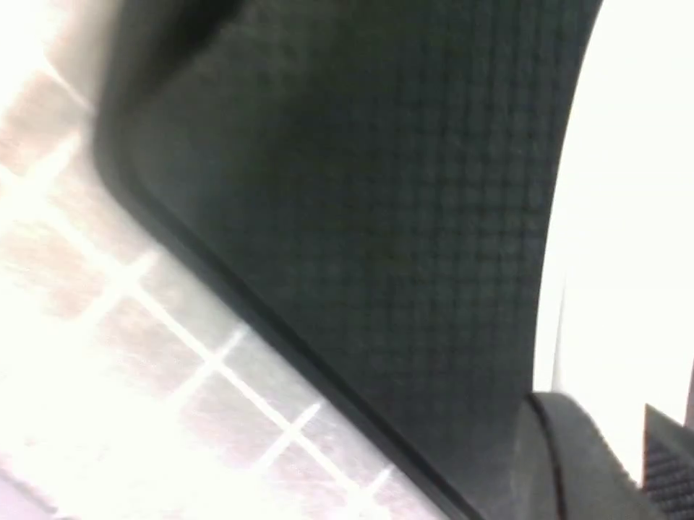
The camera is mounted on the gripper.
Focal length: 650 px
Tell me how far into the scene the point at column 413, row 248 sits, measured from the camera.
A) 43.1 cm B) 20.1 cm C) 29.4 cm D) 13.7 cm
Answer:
C)
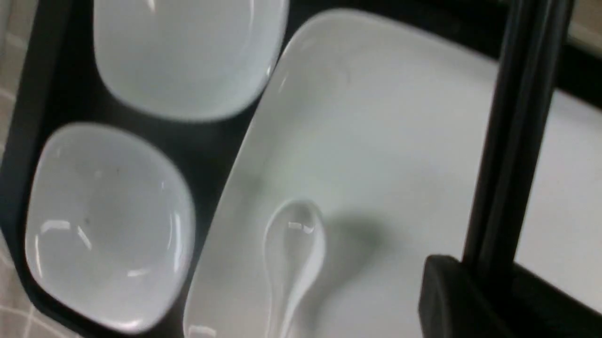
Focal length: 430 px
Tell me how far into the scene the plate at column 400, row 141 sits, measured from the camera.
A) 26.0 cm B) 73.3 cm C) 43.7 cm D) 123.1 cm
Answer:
A)
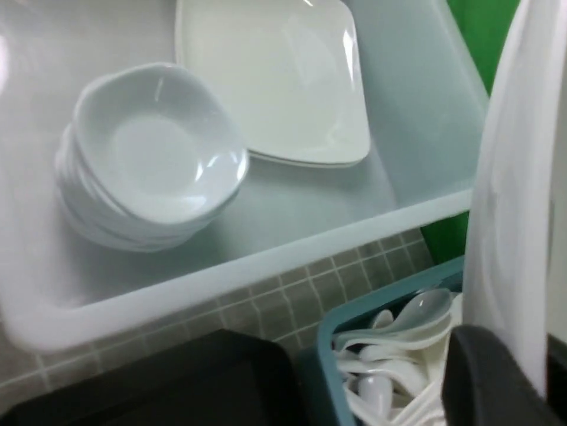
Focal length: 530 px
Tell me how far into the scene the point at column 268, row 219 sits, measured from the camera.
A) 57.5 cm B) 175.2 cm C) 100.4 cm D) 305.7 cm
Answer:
A)
